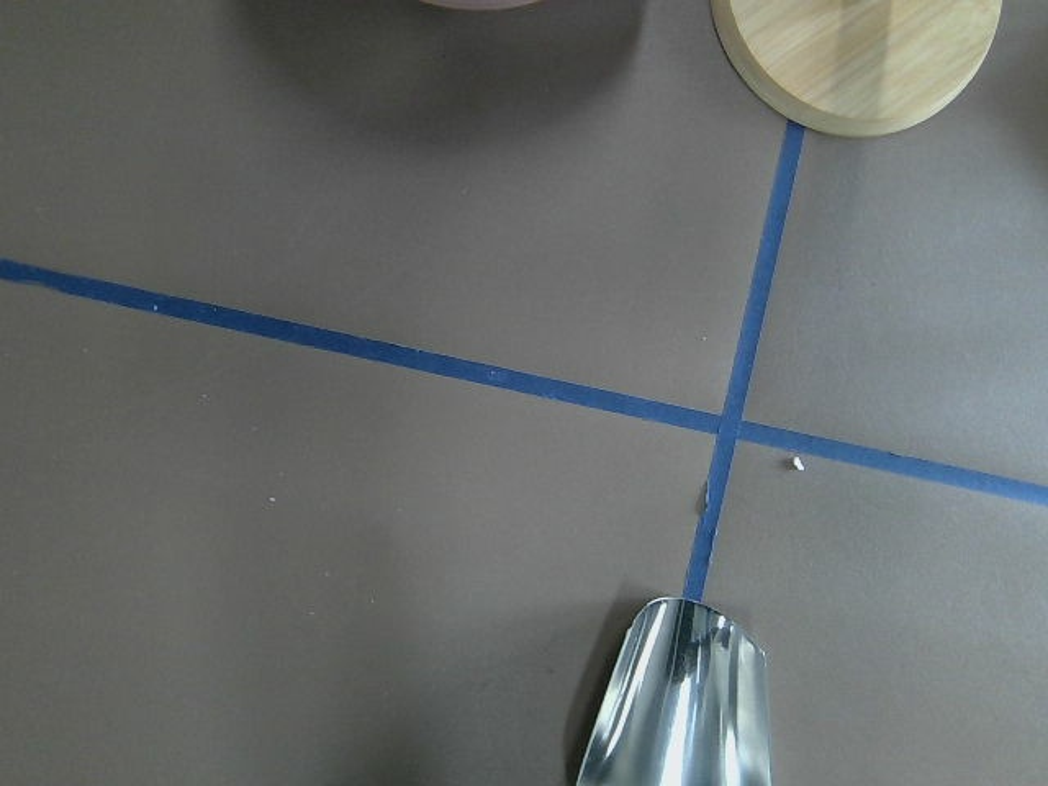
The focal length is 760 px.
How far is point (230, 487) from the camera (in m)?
0.37
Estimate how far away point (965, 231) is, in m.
0.39
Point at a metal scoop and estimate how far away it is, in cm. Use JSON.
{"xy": [682, 719], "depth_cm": 36.1}
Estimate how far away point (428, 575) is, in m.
0.37
